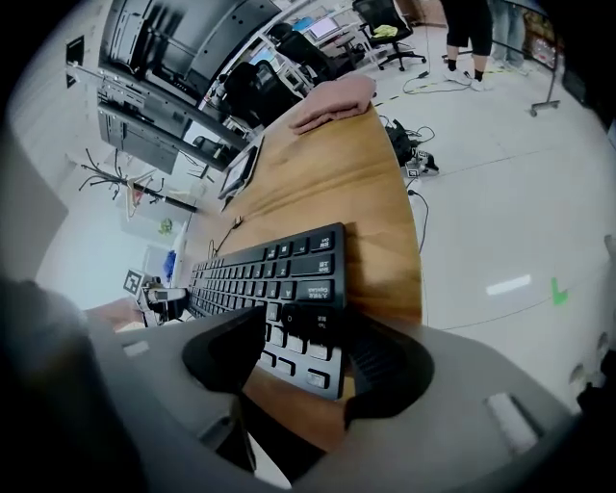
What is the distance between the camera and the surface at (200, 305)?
Approximately 17.9 cm.
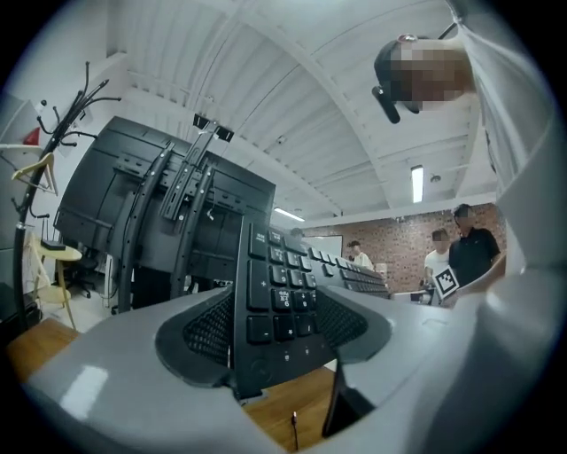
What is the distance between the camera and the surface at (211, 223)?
Approximately 63.0 cm.
